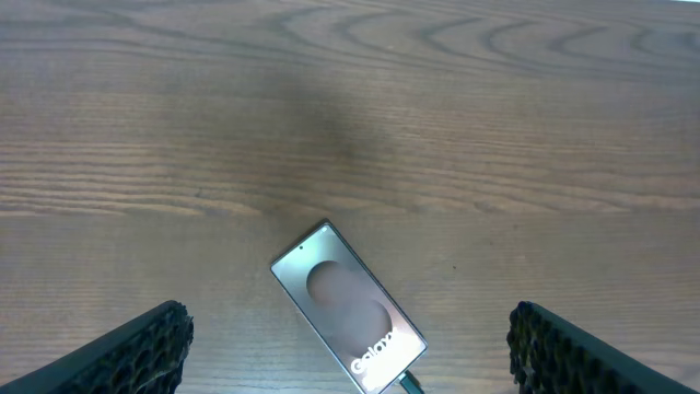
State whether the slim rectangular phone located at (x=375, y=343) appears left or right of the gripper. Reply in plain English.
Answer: In this image, the slim rectangular phone located at (x=375, y=343) sits on the gripper's right.
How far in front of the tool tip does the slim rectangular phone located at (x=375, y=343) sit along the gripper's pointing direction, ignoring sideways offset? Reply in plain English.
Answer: The forward distance from the fingertips along the tool axis to the slim rectangular phone located at (x=375, y=343) is 17.8 centimeters.
